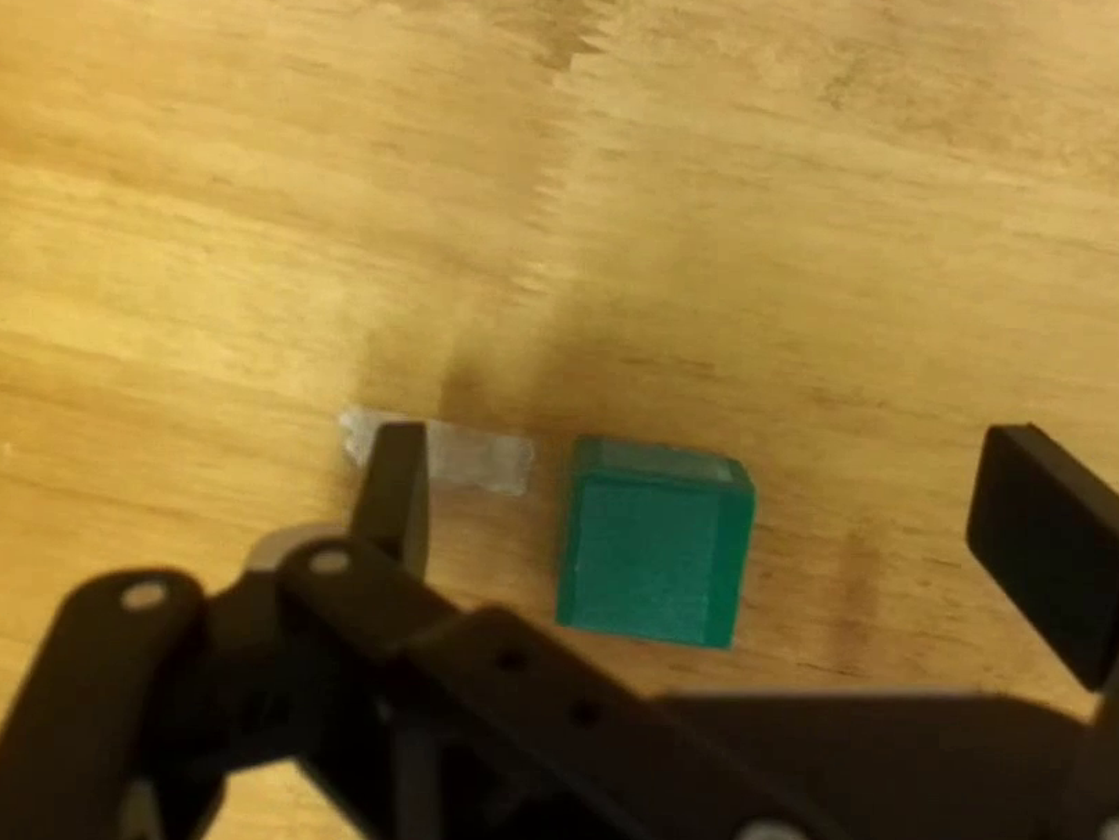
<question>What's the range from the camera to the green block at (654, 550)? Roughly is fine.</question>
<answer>0.19 m</answer>
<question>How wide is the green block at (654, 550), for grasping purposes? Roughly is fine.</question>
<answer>0.03 m</answer>
